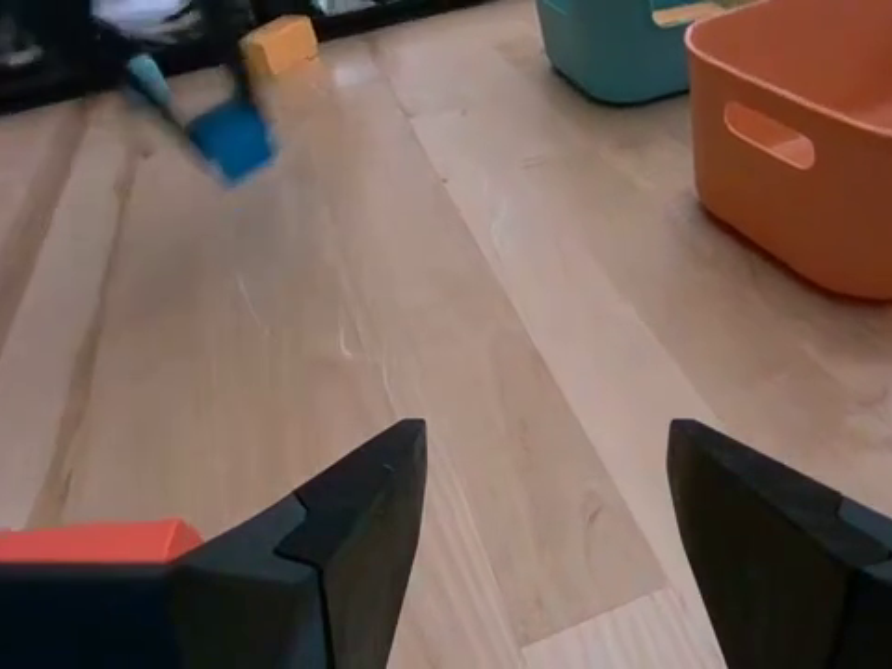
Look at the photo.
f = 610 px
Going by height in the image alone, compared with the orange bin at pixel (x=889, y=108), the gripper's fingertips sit lower.
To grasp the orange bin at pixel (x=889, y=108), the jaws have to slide right.
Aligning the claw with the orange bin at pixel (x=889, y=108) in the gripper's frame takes 0.22 m to the right and 0.06 m up.
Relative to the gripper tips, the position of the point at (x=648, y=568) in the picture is lower.
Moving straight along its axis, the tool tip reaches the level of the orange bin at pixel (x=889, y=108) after 0.27 m.
